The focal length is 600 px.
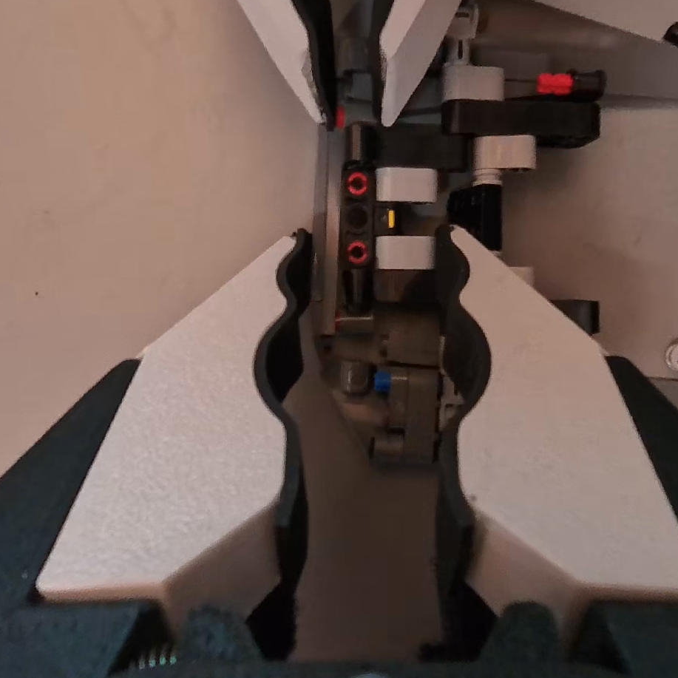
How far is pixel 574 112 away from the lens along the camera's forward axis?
0.446 ft

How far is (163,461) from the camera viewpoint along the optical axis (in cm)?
7.9

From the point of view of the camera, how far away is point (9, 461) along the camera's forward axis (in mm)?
160

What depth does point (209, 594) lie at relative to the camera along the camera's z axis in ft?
0.23

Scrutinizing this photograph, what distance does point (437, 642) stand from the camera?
0.16m

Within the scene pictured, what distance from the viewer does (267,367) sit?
3.82 inches

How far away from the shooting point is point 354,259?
0.14 meters

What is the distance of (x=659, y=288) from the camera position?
0.16 m

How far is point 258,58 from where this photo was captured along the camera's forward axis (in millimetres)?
157

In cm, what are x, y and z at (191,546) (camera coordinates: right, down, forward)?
(-1.6, 2.2, 6.9)
